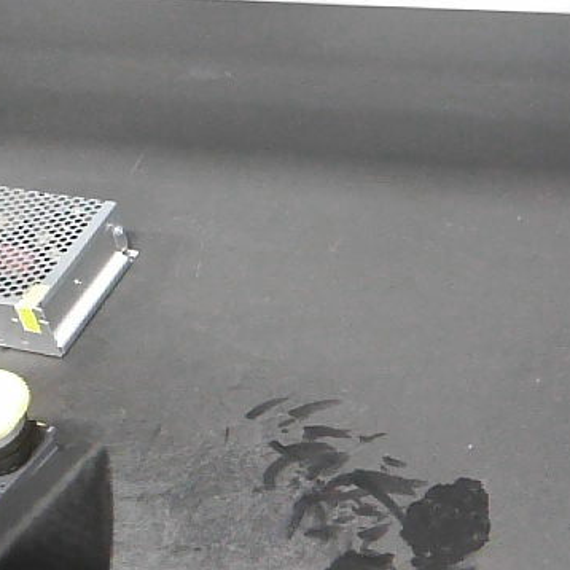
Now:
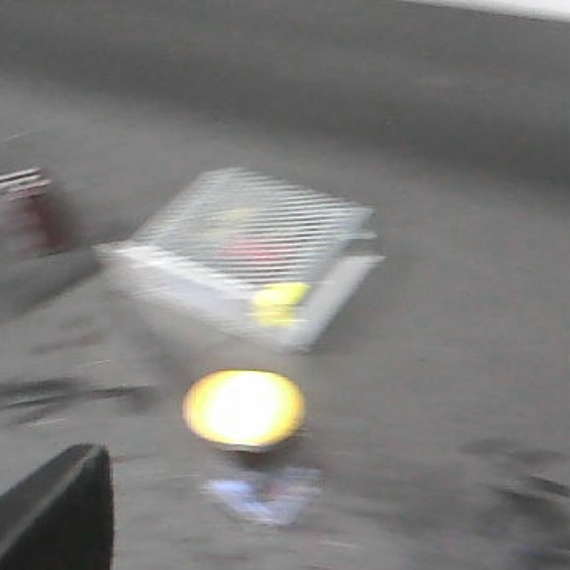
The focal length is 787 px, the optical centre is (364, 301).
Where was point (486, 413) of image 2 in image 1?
[255, 380]
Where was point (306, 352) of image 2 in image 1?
[66, 352]
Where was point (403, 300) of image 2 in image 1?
[170, 287]
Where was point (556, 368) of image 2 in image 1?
[321, 328]
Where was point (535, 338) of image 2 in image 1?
[301, 303]
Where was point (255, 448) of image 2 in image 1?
out of view
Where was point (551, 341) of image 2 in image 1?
[316, 304]
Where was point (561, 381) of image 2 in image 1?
[326, 338]
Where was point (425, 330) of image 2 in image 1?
[194, 312]
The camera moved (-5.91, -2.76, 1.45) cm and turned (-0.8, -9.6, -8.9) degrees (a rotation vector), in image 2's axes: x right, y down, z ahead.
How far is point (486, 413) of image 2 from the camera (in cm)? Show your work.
Match in image 1: (255, 380)
Lens distortion: small
With the camera's turn undone = (255, 380) rotated by (0.8, 9.6, 8.9) degrees = (377, 361)
Shift in x = 377 - 486 = -109 px
Pixels from centre = 377 - 364 = 13 px
Depth = (focal length · move right - pixels from centre · move ahead) / shift = (787 · (-5.91) - 13 · 1.45) / (-109) = (-4651.17 - 18.85) / (-109) = -4670.02 / (-109) = 42.8 cm
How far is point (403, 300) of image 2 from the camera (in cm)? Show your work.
Match in image 1: (170, 287)
Lens distortion: small
With the camera's turn undone = (170, 287) rotated by (0.8, 9.6, 8.9) degrees = (310, 258)
Shift in x = 310 - 403 = -93 px
Pixels from centre = 310 - 364 = -54 px
Depth = (focal length · move right - pixels from centre · move ahead) / shift = (787 · (-5.91) - (-54) · 1.45) / (-93) = (-4651.17 - (-78.3)) / (-93) = -4572.87 / (-93) = 49.2 cm
